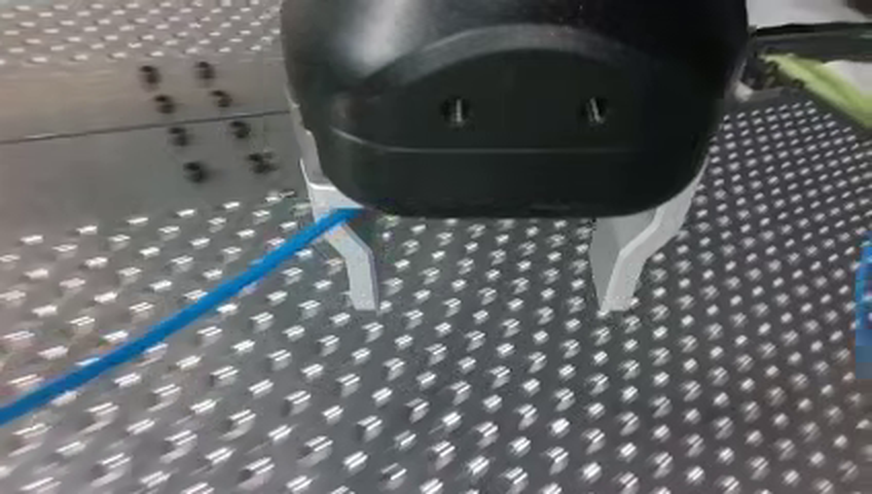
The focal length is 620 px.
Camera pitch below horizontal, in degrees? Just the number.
42
